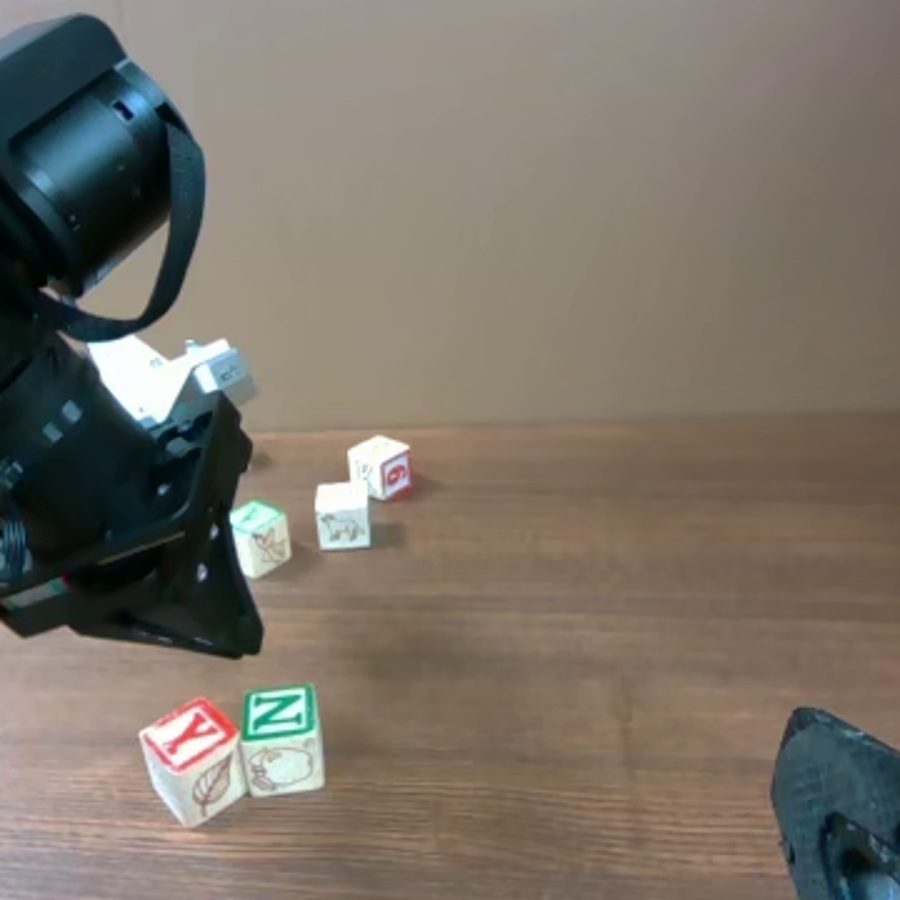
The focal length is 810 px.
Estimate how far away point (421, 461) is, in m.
0.587
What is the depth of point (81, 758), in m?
0.351
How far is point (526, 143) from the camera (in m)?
0.555
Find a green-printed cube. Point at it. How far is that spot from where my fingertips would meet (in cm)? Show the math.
Where the fingertips would meet: at (382, 747), depth ≈ 9.5 cm
Green-printed cube: at (283, 751), depth ≈ 31.9 cm
Forward = object depth - fingertip depth = 31.9 - 9.5 = 22.4 cm
Right of the fingertips ≈ -3.9 cm
Down from the fingertips ≈ 8.4 cm
Total distance = sqrt(forward^2 + right^2 + down^2) = sqrt(22.4^2 + (-3.9)^2 + 8.4^2) = 24.2 cm
